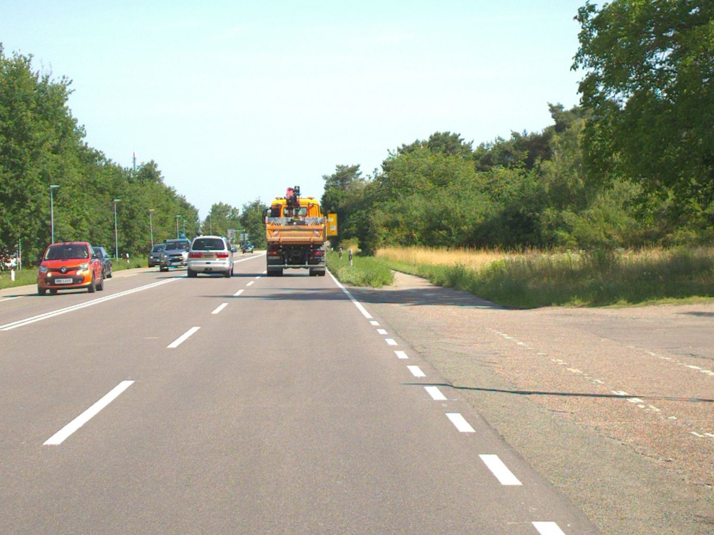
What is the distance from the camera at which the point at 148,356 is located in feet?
75.4

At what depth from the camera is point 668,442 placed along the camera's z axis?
1431 centimetres

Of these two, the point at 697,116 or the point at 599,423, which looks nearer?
the point at 599,423

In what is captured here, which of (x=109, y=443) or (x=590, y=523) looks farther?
(x=109, y=443)

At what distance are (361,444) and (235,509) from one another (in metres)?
3.27

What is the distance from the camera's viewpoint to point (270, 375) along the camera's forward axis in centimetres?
1992

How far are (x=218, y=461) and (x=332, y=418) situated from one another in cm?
297

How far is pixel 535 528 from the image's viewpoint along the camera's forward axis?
9.51 meters

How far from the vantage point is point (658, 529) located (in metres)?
9.86

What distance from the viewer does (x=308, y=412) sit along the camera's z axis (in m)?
15.8

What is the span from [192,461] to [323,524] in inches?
113

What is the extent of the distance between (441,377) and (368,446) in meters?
6.78

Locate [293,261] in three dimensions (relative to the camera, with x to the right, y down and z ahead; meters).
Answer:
(-2.63, -0.23, 75.72)

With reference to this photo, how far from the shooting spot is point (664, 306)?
127 ft

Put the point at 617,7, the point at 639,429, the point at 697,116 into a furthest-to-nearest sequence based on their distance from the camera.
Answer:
the point at 617,7 > the point at 697,116 > the point at 639,429

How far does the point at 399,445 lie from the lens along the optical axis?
13297 mm

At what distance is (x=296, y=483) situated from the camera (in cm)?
1132

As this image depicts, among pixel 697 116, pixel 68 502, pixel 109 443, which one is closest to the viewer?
pixel 68 502

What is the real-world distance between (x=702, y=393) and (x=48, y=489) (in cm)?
954

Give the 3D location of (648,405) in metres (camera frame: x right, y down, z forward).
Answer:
(2.79, 1.31, 17.49)

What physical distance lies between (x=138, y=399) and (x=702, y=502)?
746cm

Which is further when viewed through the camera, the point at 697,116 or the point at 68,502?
the point at 697,116

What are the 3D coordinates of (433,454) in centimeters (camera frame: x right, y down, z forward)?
(54, 130, 1279)
